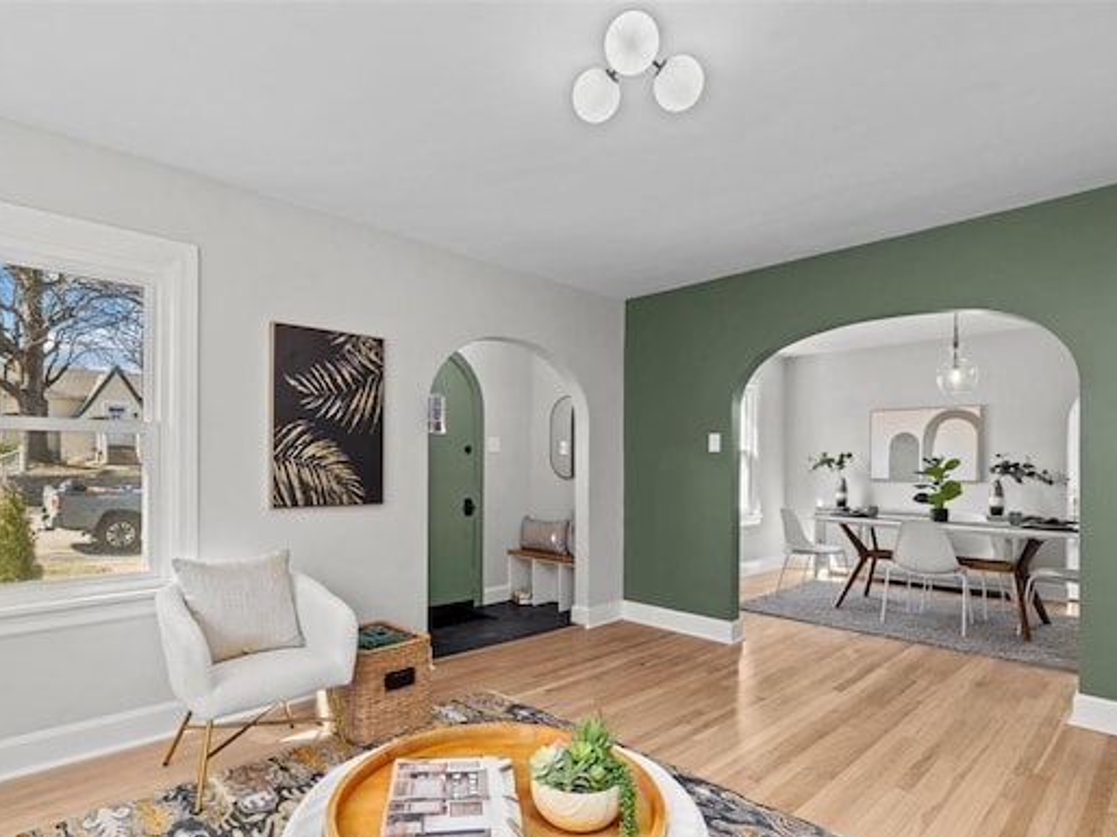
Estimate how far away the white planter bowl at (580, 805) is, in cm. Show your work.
Opposite edges: (531, 801), (620, 807)
Real size ~ 19.7 cm
Size in the image = sqrt((620 - 531)**2 + (807 - 801)**2) = 89 px
Focal length ~ 640 px
Depth = focal length * real size / size in the image = 640 * 19.7 / 89 = 141.7 cm
